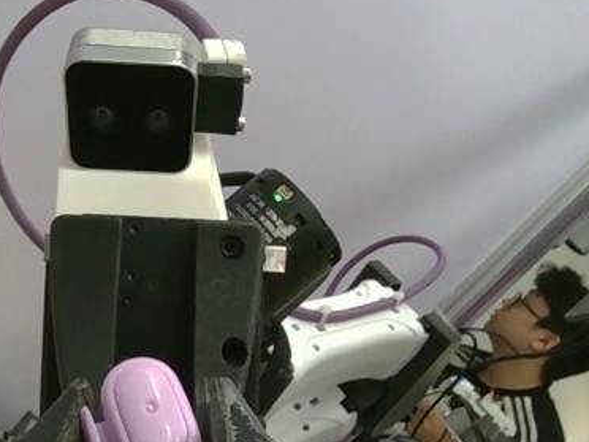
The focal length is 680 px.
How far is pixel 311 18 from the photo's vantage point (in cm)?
70.6

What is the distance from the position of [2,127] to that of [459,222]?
1.682 ft

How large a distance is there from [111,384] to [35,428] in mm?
15

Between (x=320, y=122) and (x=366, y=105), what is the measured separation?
2.02 inches

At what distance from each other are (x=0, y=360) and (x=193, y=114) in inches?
24.42

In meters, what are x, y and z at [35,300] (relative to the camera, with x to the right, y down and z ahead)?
(-0.289, 0.088, 0.722)

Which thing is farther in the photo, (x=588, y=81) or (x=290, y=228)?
(x=588, y=81)

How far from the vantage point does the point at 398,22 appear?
2.391ft

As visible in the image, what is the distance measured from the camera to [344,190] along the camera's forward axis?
76.8 cm

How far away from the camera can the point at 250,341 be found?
0.195 meters

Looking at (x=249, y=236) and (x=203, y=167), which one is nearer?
(x=249, y=236)

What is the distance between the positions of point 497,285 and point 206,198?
0.654 m

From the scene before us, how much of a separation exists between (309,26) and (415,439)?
1.681ft

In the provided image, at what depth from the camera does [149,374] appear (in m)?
0.113

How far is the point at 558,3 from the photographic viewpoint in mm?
762

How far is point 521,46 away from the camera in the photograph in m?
0.767

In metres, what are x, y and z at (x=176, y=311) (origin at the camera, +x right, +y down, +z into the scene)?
(-0.038, 0.029, 0.212)

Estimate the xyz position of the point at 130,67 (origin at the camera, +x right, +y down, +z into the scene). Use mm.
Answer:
(-52, -48, 212)

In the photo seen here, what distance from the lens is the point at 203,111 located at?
0.228 metres

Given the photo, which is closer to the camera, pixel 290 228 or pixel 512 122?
pixel 290 228

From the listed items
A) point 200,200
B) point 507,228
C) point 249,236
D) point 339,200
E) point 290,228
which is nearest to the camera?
point 249,236

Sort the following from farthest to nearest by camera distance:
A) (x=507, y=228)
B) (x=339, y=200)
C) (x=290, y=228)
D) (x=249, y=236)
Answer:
(x=507, y=228) > (x=339, y=200) > (x=290, y=228) > (x=249, y=236)

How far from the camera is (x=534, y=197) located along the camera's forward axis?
82.5cm
